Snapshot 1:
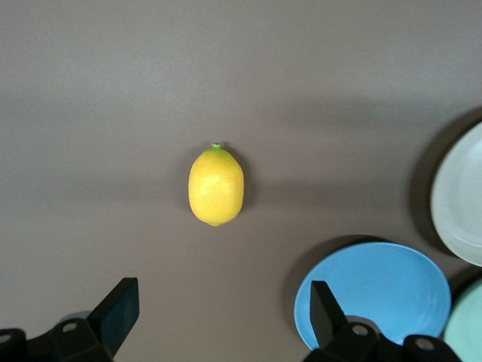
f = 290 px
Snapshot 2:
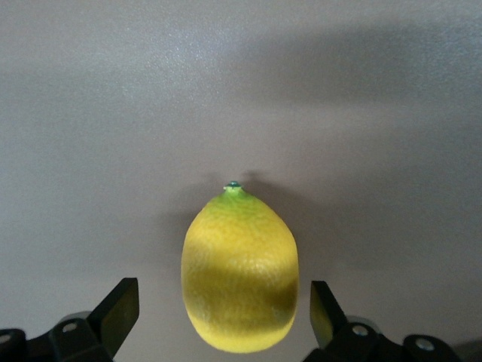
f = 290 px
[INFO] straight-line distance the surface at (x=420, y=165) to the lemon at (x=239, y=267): 0.111 m
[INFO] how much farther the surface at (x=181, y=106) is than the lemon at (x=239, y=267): 0.034 m
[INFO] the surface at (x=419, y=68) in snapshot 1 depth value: 0.316 m
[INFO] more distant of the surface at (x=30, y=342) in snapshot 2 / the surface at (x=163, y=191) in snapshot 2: the surface at (x=163, y=191) in snapshot 2
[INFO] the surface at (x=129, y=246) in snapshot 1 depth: 0.394 m
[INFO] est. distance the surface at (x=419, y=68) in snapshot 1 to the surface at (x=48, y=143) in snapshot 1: 0.442 m
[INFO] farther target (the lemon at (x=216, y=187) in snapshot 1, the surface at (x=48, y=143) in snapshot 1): the surface at (x=48, y=143) in snapshot 1
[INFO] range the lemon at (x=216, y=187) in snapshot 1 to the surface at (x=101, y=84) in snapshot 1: 0.184 m
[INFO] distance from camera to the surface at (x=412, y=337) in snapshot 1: 0.101 m
